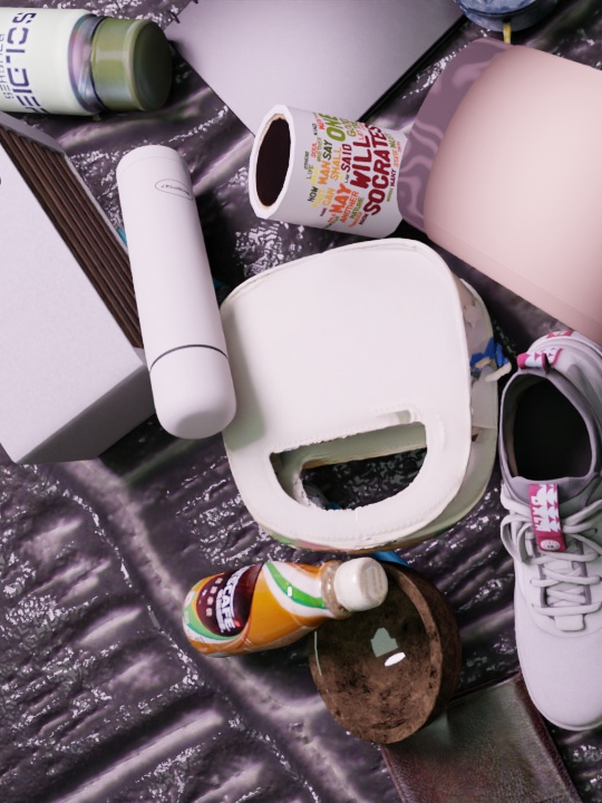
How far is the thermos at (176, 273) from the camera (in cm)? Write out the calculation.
Opposite edges: (147, 144), (204, 437)
Actual size parallel to the image plane ≈ 20.3 cm
Size in the image = √((204 - 147)² + (437 - 144)²) = 298 px
Focal length ≈ 1020 px
Distance = focal length × actual size / size in the image = 1020 × 20.3 / 298 = 69.5 cm
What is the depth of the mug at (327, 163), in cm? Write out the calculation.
Opposite edges: (249, 158), (396, 185)
Actual size parallel to the image plane ≈ 10.4 cm
Size in the image = √((396 - 249)² + (185 - 158)²) = 149 px
Distance = focal length × actual size / size in the image = 1020 × 10.4 / 149 = 71.2 cm
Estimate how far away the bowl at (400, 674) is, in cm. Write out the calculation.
Opposite edges: (444, 598), (331, 714)
Actual size parallel to the image plane ≈ 11.2 cm
Size in the image = √((444 - 331)² + (714 - 598)²) = 162 px
Distance = focal length × actual size / size in the image = 1020 × 11.2 / 162 = 70.5 cm
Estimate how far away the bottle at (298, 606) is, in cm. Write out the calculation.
Opposite edges: (182, 622), (389, 583)
Actual size parallel to the image plane ≈ 14.3 cm
Size in the image = √((389 - 182)² + (622 - 583)²) = 211 px
Distance = focal length × actual size / size in the image = 1020 × 14.3 / 211 = 69.1 cm
